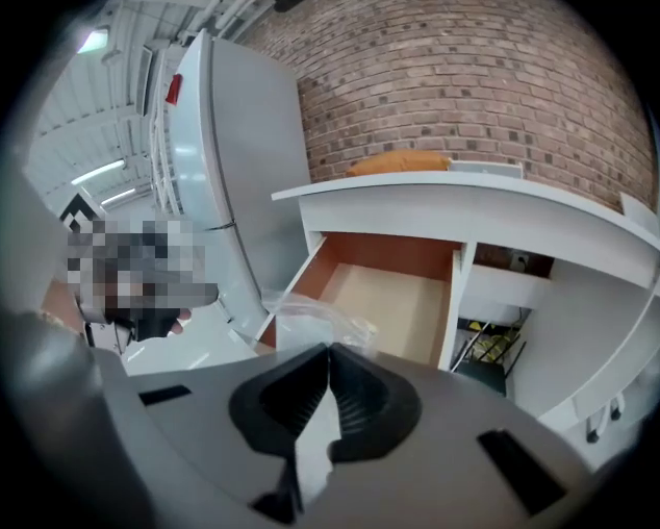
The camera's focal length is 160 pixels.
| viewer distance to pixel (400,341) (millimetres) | 272 |
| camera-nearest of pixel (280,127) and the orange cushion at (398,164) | orange cushion at (398,164) |
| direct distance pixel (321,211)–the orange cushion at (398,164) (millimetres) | 415 |
